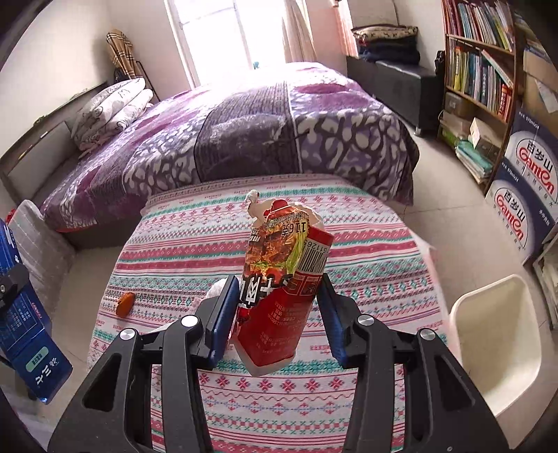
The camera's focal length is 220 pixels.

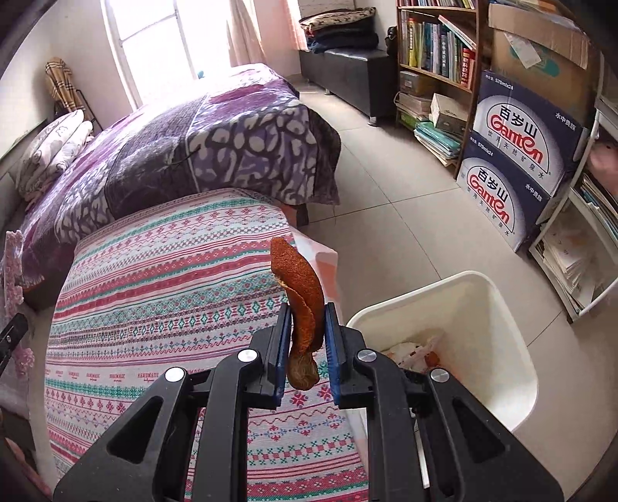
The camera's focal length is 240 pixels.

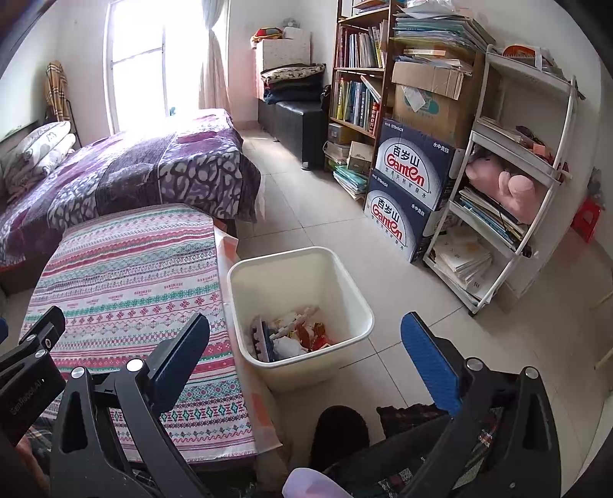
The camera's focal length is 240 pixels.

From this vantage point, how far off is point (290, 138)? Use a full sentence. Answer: Seen from the camera, point (290, 138) lies at a depth of 1.47m.
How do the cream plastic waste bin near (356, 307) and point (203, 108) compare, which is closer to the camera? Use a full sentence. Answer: The nearer to the camera, of the cream plastic waste bin near (356, 307) and point (203, 108), is the cream plastic waste bin near (356, 307).
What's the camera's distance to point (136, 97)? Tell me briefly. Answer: Looking through the camera, point (136, 97) is about 1.71m away.
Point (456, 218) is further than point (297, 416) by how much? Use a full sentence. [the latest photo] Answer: The camera's distance to point (456, 218) is greater than its distance to point (297, 416) by 0.32m.
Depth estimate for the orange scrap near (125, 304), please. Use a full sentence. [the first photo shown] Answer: Measured from the camera, the orange scrap near (125, 304) is 0.29m away.
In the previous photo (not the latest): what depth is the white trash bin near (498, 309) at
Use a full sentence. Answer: The white trash bin near (498, 309) is at a depth of 0.23m.
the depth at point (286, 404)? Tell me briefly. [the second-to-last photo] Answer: The camera is separated from point (286, 404) by 0.20m.
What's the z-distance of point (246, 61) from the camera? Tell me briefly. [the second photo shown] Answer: The camera depth at point (246, 61) is 1.64m.
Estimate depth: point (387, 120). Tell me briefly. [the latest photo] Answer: The camera depth at point (387, 120) is 0.79m.
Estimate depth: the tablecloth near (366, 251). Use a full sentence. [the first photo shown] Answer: Seen from the camera, the tablecloth near (366, 251) lies at a depth of 0.31m.
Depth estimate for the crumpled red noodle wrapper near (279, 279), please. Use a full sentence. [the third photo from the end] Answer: The distance between the lens and the crumpled red noodle wrapper near (279, 279) is 0.09m.
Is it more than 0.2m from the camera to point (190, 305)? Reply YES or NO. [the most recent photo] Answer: YES.
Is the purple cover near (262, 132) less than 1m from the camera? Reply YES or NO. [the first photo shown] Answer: YES.
